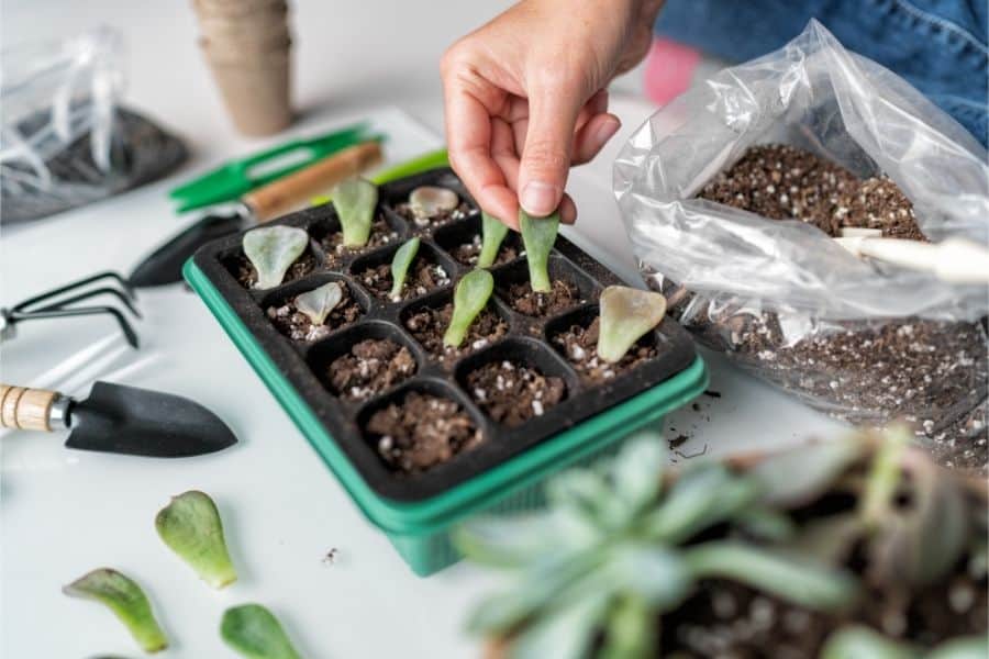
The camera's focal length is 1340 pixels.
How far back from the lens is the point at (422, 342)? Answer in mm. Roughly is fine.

Roughly 630 millimeters from the viewpoint.

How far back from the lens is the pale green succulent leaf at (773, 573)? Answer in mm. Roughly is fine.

Roughly 422 millimeters from the viewpoint.

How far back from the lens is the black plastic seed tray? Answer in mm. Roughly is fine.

Roughly 603 millimeters from the viewpoint.

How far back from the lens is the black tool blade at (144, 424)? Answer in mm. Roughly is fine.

Roughly 636 millimeters from the viewpoint.

